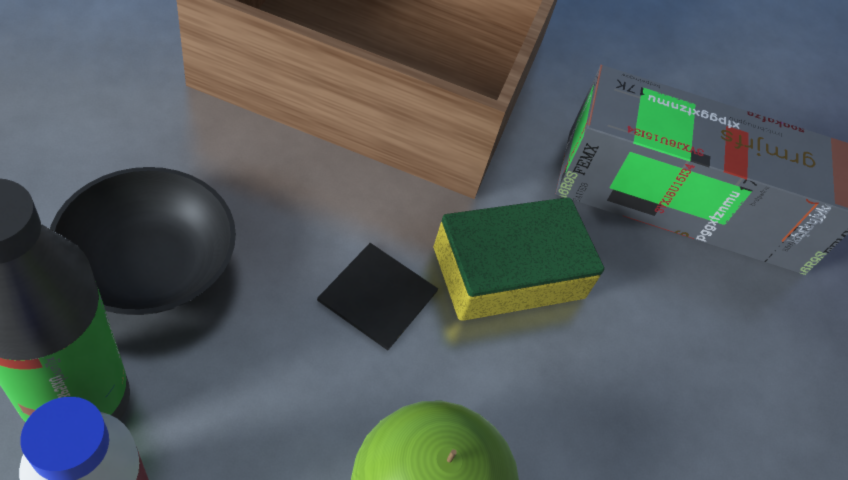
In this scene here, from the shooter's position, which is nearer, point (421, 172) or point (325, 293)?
point (325, 293)

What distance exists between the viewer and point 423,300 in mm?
487

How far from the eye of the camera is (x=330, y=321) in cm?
47.2

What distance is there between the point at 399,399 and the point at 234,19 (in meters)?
0.257

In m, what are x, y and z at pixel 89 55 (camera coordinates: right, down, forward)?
(-0.239, -0.132, 0.562)

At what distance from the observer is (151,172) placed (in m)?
0.481

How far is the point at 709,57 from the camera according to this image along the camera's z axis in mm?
678

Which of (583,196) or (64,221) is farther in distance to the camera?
(583,196)

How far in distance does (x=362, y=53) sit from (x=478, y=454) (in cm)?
25.4

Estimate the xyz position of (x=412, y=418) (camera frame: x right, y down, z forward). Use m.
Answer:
(-0.005, 0.084, 0.372)

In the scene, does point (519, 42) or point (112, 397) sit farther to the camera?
point (519, 42)

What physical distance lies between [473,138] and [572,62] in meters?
0.188

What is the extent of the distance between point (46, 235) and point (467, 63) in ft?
1.261

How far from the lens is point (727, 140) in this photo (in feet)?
1.697

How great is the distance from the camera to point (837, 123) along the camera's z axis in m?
0.656

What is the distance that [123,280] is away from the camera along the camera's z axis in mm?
460

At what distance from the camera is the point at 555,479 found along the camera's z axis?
0.438 metres
